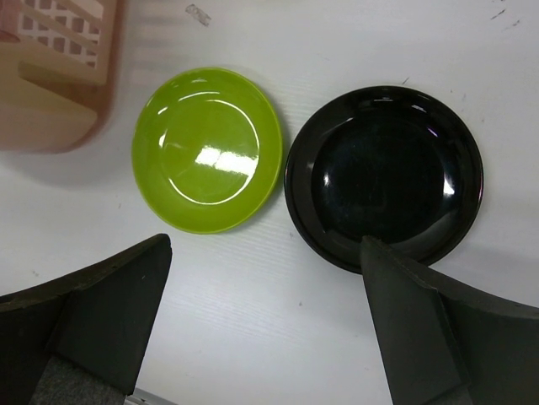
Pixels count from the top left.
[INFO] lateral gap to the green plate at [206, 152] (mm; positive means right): -61
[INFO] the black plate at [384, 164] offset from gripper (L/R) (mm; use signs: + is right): 92
